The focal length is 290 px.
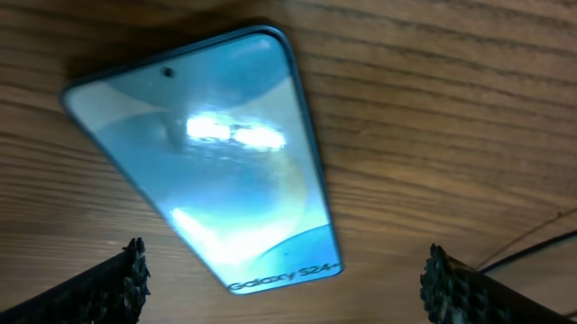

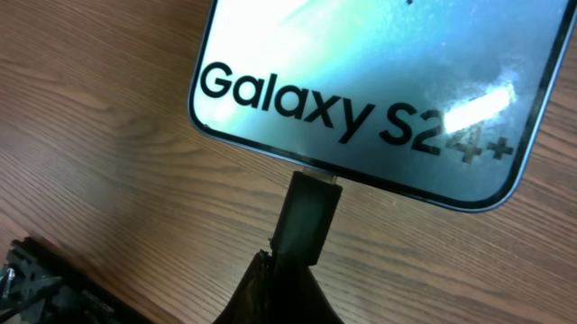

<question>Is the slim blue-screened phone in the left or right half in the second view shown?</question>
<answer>right</answer>
